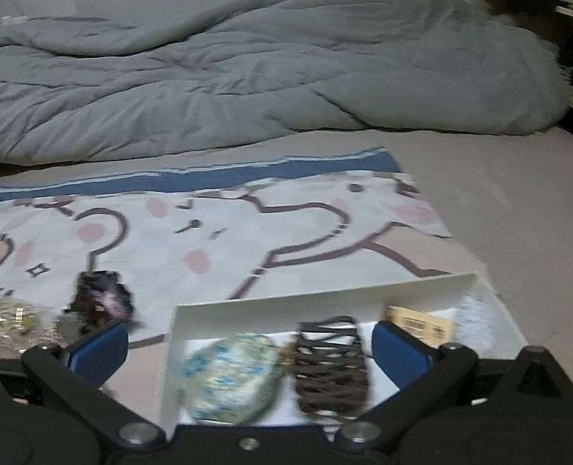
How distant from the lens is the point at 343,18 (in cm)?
91.4

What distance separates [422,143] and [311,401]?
0.637 metres

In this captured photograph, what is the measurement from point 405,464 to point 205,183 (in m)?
0.583

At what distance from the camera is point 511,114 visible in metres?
0.800

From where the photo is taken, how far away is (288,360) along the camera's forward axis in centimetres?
30.7

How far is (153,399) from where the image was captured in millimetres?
306

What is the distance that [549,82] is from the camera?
791 millimetres

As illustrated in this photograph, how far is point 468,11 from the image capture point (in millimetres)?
974

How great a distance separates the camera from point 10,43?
2.347 feet

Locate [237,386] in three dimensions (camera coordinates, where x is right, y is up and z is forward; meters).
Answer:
(-0.038, -0.125, 0.287)

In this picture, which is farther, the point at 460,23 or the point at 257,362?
the point at 460,23

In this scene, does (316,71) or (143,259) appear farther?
(316,71)

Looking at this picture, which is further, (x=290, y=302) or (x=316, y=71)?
(x=316, y=71)

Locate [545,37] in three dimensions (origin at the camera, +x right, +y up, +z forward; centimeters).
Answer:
(91.9, 66.5, 95.5)

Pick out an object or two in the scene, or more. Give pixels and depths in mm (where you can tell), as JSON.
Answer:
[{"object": "blue-patterned scrunchie", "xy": [232, 377], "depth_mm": 294}, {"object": "small yellow box", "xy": [421, 325], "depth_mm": 342}, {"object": "white tray", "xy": [321, 289]}]

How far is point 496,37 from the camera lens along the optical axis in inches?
33.79

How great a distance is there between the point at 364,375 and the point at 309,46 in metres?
0.770

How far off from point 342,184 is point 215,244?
0.220 metres
